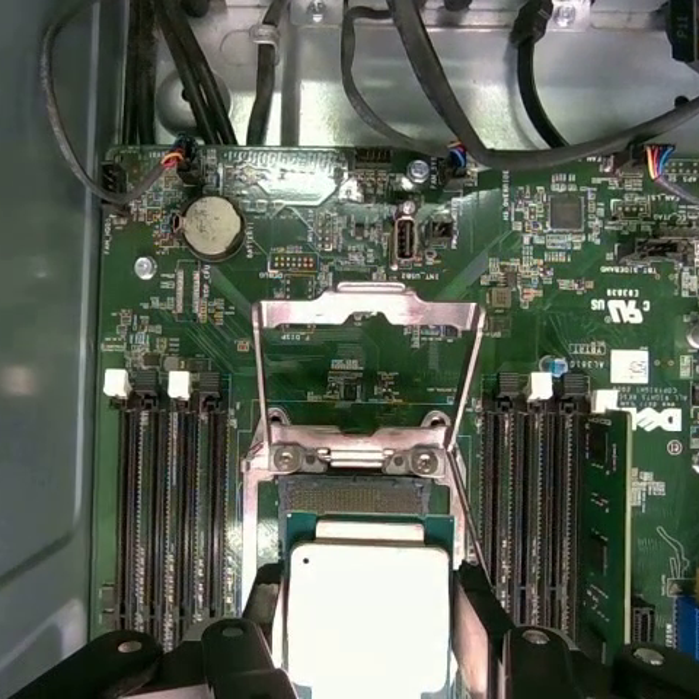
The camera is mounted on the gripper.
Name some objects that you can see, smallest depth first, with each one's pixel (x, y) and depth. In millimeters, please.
1. black cable: [66, 149], 167 mm
2. metal CPU socket bracket: [278, 447], 192 mm
3. black RAM slot: [131, 538], 195 mm
4. silver coin cell battery: [211, 227], 196 mm
5. black RAM slot: [158, 482], 196 mm
6. black RAM slot: [184, 444], 197 mm
7. black RAM slot: [194, 529], 197 mm
8. black RAM slot: [124, 567], 197 mm
9. black RAM slot: [171, 463], 197 mm
10. black RAM slot: [217, 418], 197 mm
11. black cable: [533, 108], 204 mm
12. black cable: [195, 57], 211 mm
13. black cable: [192, 92], 212 mm
14. black cable: [267, 54], 216 mm

